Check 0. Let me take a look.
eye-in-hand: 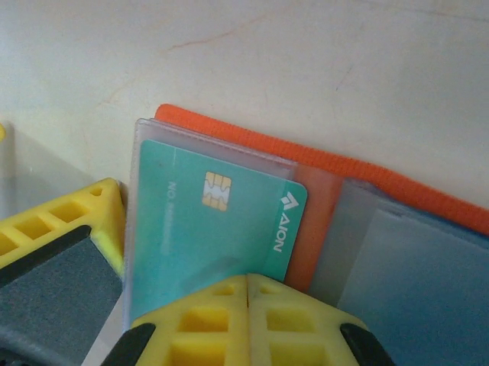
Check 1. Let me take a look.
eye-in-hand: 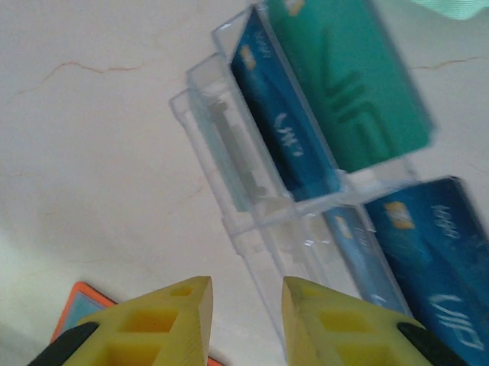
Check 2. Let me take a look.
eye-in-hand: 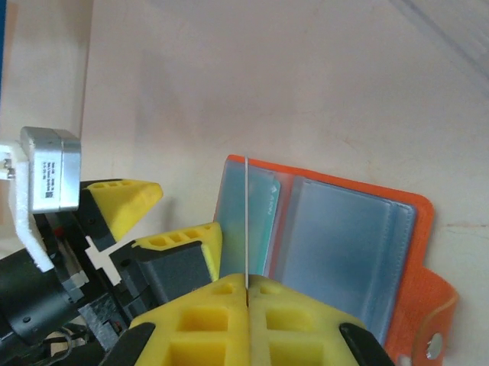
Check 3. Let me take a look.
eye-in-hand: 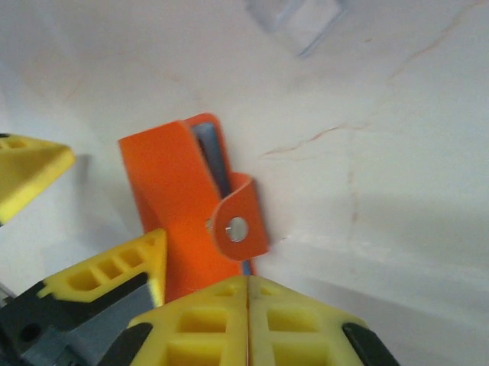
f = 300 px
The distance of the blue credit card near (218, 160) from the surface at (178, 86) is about 2 inches.
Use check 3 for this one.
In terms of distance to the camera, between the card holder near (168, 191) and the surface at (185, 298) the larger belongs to the card holder near (168, 191).
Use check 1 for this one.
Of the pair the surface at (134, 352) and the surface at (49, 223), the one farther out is the surface at (49, 223).
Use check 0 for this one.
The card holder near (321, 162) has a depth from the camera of 3 inches.
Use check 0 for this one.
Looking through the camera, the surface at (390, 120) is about 3 inches away.
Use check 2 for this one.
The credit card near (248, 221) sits 8 inches from the camera.
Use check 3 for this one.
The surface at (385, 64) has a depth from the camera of 4 inches.
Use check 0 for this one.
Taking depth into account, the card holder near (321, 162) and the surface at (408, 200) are 1 inch apart.
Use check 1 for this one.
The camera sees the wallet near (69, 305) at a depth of 10 inches.
